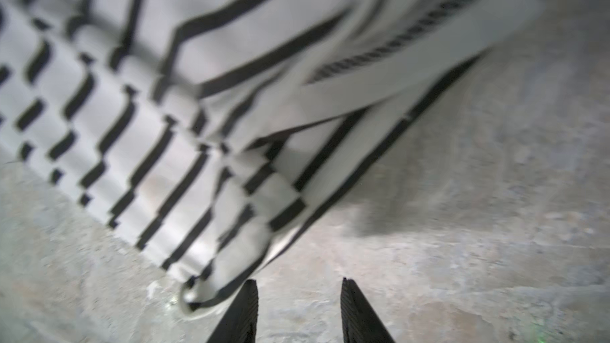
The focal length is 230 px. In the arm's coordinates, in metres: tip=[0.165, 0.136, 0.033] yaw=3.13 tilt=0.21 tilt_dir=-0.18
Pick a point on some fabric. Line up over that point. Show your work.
Fabric: at (204, 97)
Going straight down, the gripper lands at: (306, 242)
Error right in the image ≈ -0.043 m
Error up in the image ≈ 0.070 m
Image right, in the arm's axes = (cos(yaw), sin(yaw)) = (cos(3.13), sin(3.13)) = (-1.000, 0.012)
Image up, in the arm's axes = (-sin(yaw), cos(yaw)) = (-0.012, -1.000)
Move = error right * image right + error up * image up = -0.043 * (-1.000, 0.012) + 0.070 * (-0.012, -1.000) = (0.042, -0.071) m
New position = tip + move = (0.165, 0.136) + (0.042, -0.071) = (0.207, 0.065) m
Length of the move = sqrt(0.042^2 + (-0.071)^2) = 0.082 m
Lined up already (within 0.02 m)? 0.082 >= 0.02, so no
